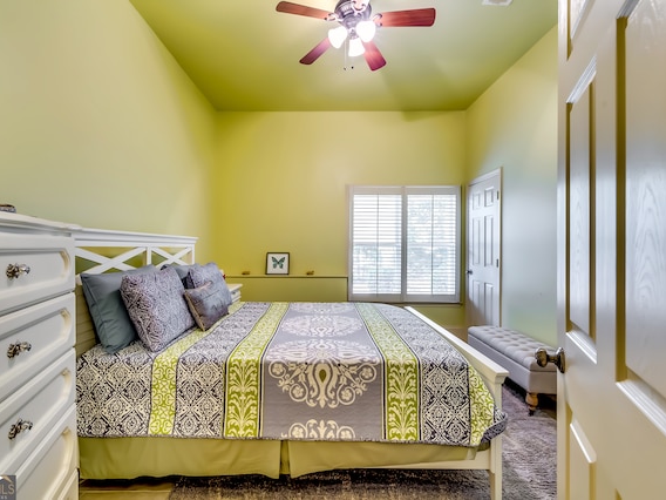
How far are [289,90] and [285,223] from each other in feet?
5.12

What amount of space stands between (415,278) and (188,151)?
3109 mm

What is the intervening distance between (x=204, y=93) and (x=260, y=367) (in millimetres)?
3301

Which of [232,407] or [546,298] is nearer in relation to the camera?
[232,407]

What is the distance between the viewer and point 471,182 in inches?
152

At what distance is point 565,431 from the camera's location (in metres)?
0.85

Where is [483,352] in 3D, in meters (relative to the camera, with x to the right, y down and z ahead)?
(1.33, 0.91, 2.82)

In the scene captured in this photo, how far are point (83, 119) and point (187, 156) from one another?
4.55ft

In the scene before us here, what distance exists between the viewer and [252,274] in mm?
3997

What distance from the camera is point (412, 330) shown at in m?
2.00

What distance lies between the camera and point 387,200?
4.10 meters

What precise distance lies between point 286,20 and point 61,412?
2.72 metres

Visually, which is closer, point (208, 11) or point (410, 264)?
point (208, 11)

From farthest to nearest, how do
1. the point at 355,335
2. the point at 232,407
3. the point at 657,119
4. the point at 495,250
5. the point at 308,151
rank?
1. the point at 308,151
2. the point at 495,250
3. the point at 355,335
4. the point at 232,407
5. the point at 657,119

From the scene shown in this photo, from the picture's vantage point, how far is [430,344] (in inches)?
67.4

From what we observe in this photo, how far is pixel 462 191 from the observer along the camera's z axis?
13.4 feet

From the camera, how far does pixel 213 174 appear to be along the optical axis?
3.89 meters

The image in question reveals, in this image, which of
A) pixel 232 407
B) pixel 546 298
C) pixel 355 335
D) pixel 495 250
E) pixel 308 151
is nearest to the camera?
pixel 232 407

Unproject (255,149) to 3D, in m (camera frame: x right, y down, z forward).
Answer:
(-1.03, -1.31, 3.97)

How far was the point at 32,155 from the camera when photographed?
140cm

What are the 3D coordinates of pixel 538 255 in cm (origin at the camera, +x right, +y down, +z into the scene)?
(176, 5, 275)

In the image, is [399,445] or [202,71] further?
[202,71]

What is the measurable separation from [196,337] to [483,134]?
11.9 feet
